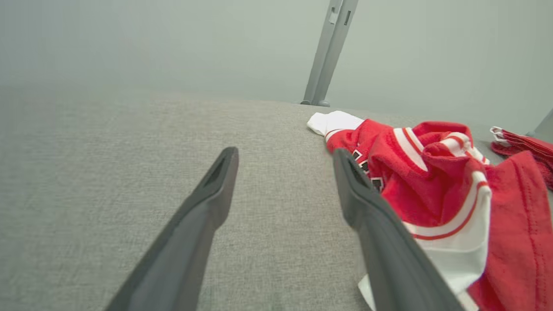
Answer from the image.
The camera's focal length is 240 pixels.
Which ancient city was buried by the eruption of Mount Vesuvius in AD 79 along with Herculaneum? Pompeii.
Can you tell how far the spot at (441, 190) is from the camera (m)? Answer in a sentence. Measured from the camera, the spot at (441, 190) is 0.196 m away.
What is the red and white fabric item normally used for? Wearing as clothing.
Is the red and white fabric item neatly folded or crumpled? It is crumpled in a loose heap.
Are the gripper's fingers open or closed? The gripper is open.
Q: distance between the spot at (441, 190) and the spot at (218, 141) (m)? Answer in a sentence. The direct distance between the spot at (441, 190) and the spot at (218, 141) works out to 0.228 m.
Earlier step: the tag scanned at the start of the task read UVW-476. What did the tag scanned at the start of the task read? The tag read UVW-476.
